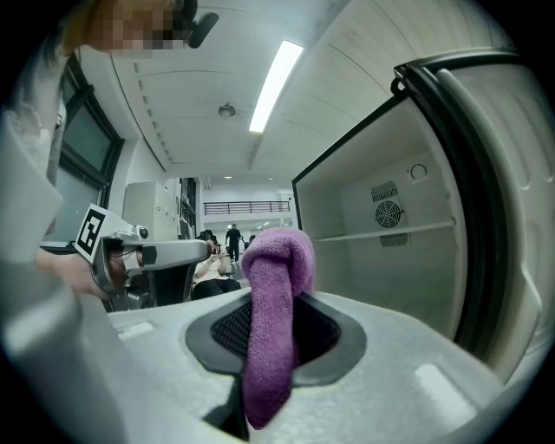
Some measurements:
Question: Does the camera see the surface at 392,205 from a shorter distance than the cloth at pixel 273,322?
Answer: No.

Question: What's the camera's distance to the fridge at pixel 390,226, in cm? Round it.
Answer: About 32 cm from the camera.

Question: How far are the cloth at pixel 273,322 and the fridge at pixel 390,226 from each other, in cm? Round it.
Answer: ~43 cm

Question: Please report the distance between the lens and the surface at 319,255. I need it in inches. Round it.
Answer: Close to 16 in.

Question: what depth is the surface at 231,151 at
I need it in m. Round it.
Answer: Somewhere near 2.31 m.

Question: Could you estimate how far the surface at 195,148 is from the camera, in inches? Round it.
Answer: Estimated at 78 in.

